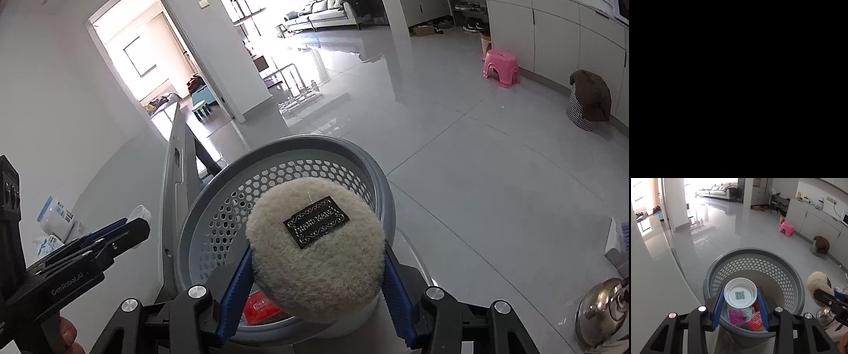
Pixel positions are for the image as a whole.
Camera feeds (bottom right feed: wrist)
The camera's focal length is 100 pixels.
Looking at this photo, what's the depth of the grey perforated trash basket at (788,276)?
1.0 feet.
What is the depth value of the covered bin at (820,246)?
4.6 feet.
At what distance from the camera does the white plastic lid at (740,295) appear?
0.4 feet.
